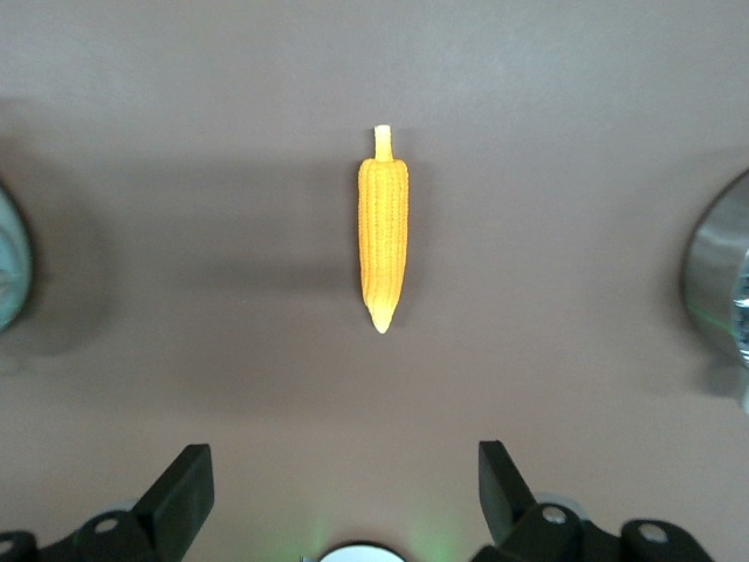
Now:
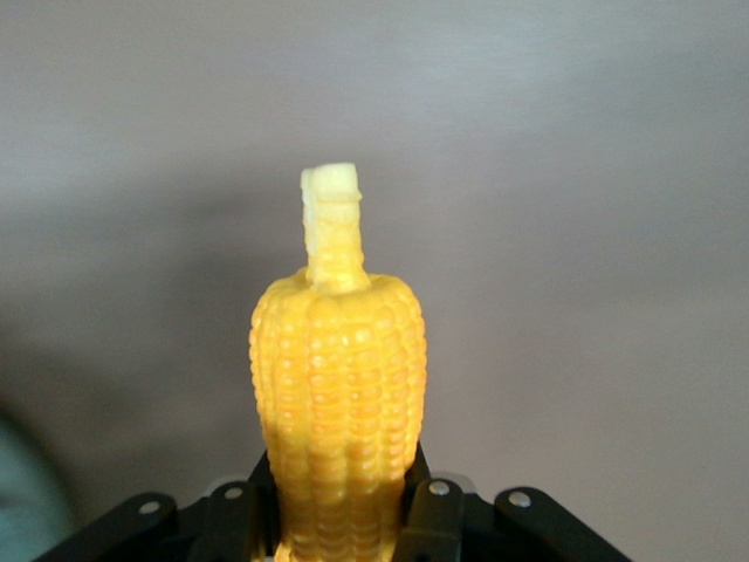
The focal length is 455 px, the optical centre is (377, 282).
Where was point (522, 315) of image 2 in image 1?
[332, 208]
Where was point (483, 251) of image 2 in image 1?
[311, 158]
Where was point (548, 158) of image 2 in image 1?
[357, 107]
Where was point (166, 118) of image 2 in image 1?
[134, 28]
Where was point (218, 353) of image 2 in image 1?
[141, 184]
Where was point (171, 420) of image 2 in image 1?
[105, 222]
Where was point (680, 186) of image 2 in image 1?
[440, 146]
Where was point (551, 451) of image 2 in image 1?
[343, 311]
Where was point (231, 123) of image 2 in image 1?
[170, 40]
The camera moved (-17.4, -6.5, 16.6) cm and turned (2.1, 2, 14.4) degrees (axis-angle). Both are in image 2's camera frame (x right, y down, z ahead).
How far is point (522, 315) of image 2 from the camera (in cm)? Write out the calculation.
Match in image 1: (332, 208)
Lens distortion: small
Without the rotation = (332, 208) rotated by (-2.1, -2, -14.4) degrees = (301, 240)
Parallax in x = 301 - 522 = -221 px
Pixels from centre = 301 - 377 = -76 px
Depth = (focal length · move right - pixels from centre · move ahead) / parallax = (455 · (-17.4) - (-76) · 16.6) / (-221) = (-7917 - (-1261.6)) / (-221) = -6655.4 / (-221) = 30.1 cm
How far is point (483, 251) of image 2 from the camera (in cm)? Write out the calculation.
Match in image 1: (311, 158)
Lens distortion: small
Without the rotation = (311, 158) rotated by (-2.1, -2, -14.4) degrees = (269, 197)
Parallax in x = 269 - 483 = -214 px
Pixels from centre = 269 - 377 = -108 px
Depth = (focal length · move right - pixels from centre · move ahead) / parallax = (455 · (-17.4) - (-108) · 16.6) / (-214) = (-7917 - (-1792.8)) / (-214) = -6124.2 / (-214) = 28.6 cm
